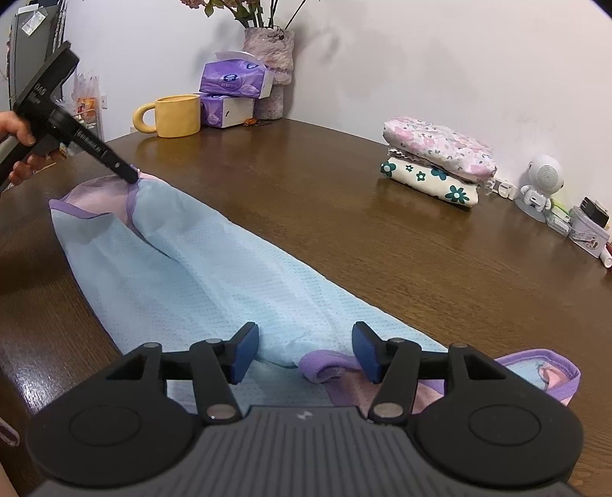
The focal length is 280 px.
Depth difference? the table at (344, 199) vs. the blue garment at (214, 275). ~5.6 inches
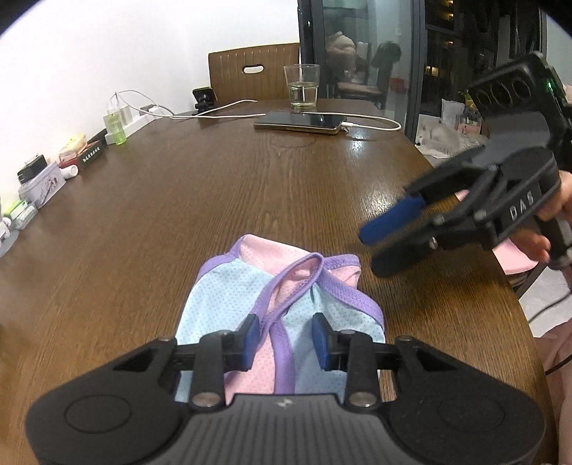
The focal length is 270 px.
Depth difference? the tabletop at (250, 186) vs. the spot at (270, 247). ~3.8 inches
